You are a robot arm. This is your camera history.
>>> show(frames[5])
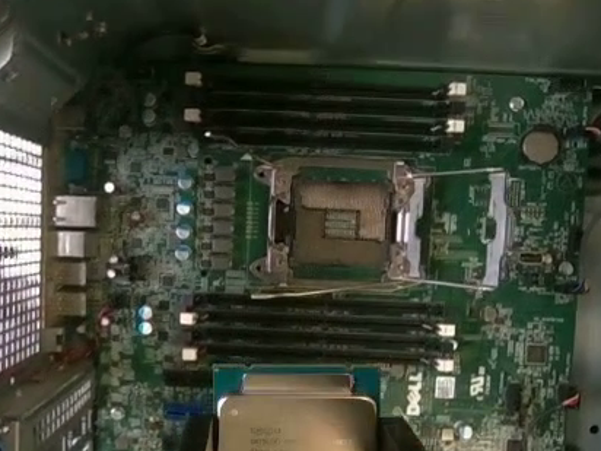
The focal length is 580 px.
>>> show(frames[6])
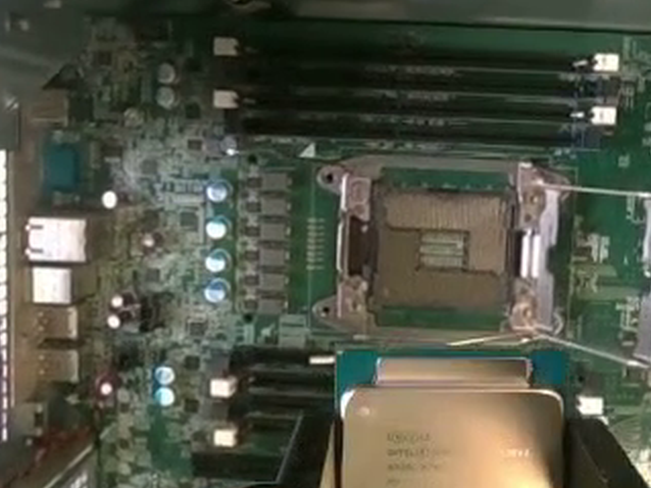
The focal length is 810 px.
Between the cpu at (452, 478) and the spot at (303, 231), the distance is 20.6 centimetres.
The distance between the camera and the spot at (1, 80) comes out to 26.0 centimetres.
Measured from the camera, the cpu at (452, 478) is 13.9 centimetres away.
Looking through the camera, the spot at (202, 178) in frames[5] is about 34.3 centimetres away.
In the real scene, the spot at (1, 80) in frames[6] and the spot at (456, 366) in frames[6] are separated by 18.6 centimetres, point to point.
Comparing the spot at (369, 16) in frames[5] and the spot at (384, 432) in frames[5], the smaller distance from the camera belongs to the spot at (384, 432) in frames[5].
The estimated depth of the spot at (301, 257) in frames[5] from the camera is 34.3 centimetres.
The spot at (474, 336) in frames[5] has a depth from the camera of 35.1 centimetres.
